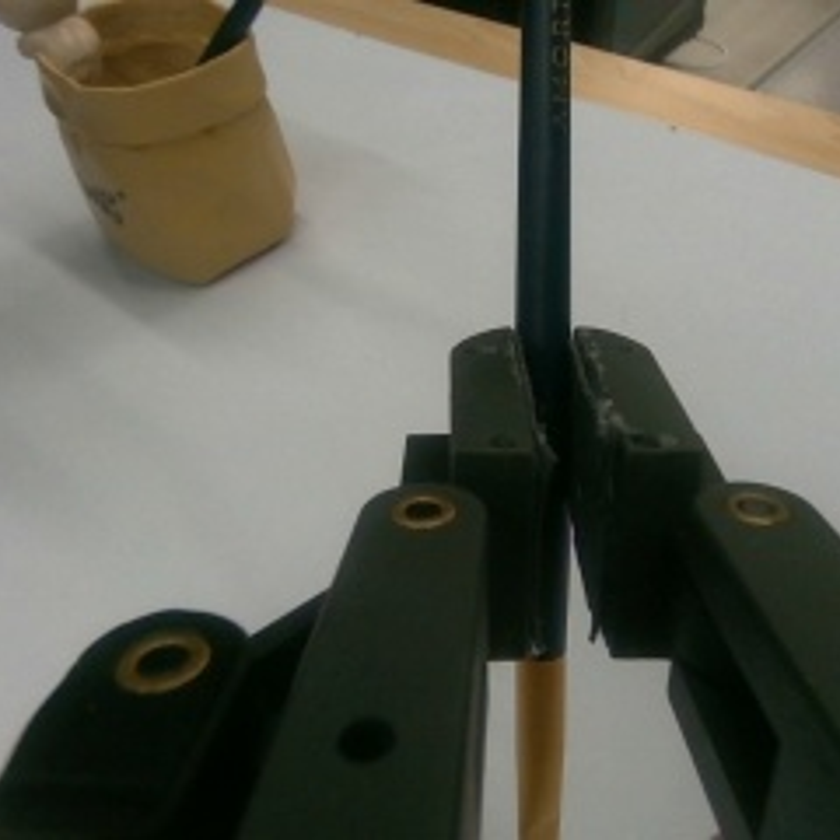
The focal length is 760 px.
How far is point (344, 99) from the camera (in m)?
0.39
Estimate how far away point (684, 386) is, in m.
0.25
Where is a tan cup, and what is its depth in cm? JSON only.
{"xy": [166, 124], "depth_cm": 23.9}
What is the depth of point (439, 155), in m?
0.35
